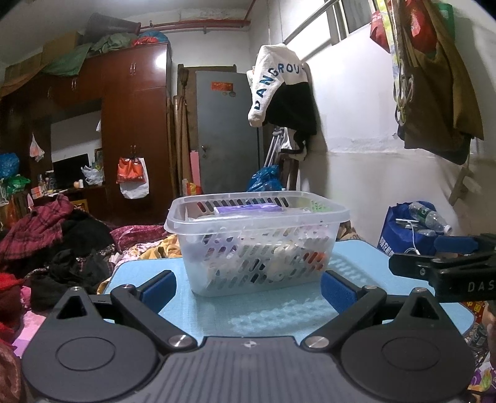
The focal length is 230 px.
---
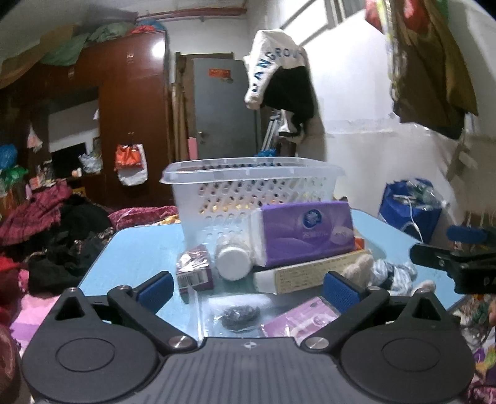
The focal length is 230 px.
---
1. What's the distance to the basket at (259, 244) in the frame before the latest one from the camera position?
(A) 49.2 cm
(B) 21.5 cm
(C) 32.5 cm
(C)
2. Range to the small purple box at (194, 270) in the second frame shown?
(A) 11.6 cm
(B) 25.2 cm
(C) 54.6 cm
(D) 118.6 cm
(B)
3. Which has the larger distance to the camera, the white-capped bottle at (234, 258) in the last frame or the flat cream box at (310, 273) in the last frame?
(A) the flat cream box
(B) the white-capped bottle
(B)
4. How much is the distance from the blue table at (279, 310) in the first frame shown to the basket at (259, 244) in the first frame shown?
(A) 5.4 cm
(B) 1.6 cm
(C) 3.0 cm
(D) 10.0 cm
(D)
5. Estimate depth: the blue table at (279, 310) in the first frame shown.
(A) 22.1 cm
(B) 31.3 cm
(B)
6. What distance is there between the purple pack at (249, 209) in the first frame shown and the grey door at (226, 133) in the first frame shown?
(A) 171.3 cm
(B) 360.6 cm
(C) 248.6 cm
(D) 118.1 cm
(C)
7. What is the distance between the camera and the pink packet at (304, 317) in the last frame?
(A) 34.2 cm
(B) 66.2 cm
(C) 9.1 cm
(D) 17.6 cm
(D)
